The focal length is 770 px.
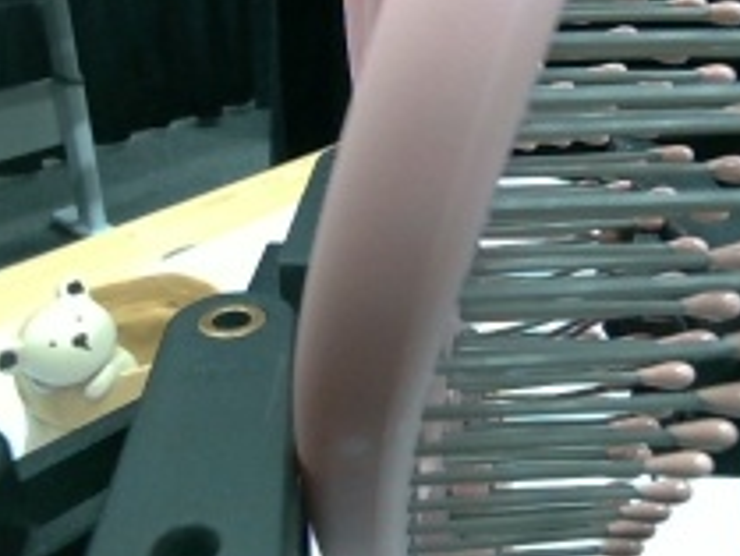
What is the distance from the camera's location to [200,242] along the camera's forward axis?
0.545m

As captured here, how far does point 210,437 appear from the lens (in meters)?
0.066

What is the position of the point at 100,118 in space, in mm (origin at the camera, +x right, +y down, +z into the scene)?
(-780, -470, 2317)

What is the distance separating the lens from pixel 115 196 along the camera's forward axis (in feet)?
6.840

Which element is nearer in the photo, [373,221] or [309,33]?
[373,221]

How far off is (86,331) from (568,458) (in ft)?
0.635

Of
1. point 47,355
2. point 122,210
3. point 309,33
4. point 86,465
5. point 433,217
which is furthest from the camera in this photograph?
point 122,210

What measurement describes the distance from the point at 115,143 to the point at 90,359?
2.301 meters

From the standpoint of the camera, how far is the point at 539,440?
0.263 ft

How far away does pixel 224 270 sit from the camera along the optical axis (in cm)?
47.7

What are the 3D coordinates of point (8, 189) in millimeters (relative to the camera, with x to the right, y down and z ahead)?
(-959, -241, 2154)

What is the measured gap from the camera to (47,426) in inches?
10.53

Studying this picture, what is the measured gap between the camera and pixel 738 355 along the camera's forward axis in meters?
0.075

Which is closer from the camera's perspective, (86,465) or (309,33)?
(86,465)

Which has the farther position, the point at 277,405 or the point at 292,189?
the point at 292,189

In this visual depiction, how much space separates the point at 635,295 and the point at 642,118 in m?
0.017

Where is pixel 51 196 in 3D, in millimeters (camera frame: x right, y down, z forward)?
(-840, -221, 2131)

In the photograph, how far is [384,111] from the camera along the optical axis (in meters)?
0.052

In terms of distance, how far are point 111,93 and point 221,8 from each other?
436mm

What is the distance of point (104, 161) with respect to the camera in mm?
2310

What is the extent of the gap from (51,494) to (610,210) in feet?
0.191

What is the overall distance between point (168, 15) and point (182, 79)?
0.667 ft

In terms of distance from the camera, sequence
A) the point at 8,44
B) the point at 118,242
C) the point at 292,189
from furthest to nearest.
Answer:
the point at 8,44 → the point at 292,189 → the point at 118,242
